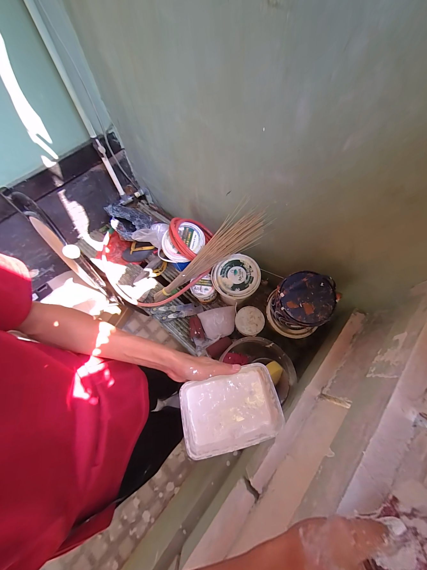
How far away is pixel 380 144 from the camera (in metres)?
0.336

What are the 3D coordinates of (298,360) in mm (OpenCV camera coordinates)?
(360, 318, 842)

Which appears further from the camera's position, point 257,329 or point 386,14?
point 257,329

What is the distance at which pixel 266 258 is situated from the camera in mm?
791

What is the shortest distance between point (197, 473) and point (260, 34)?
171.1 cm

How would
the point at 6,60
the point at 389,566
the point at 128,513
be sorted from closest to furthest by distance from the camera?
the point at 389,566
the point at 6,60
the point at 128,513

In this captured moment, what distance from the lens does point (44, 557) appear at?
0.845 ft

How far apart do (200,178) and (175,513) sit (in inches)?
64.10

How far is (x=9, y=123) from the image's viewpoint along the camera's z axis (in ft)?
2.123

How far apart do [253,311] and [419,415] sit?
1.615 feet

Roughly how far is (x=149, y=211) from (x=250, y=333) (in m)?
0.870

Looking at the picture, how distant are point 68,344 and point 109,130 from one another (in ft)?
2.904

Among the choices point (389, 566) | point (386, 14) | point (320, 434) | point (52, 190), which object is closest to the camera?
point (389, 566)

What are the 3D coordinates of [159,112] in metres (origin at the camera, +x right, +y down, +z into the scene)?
(-0.175, -0.565, 0.656)

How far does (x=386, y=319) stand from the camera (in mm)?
540

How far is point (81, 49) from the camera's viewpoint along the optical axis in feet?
1.995

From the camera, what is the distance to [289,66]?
0.347 metres

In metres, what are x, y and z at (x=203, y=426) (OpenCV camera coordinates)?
(-0.018, 0.259, 0.366)

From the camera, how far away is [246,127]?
1.614 feet

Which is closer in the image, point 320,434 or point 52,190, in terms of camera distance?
point 320,434

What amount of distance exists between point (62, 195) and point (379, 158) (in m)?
1.071

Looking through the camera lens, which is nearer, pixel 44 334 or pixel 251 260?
pixel 44 334

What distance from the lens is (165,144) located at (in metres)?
0.757
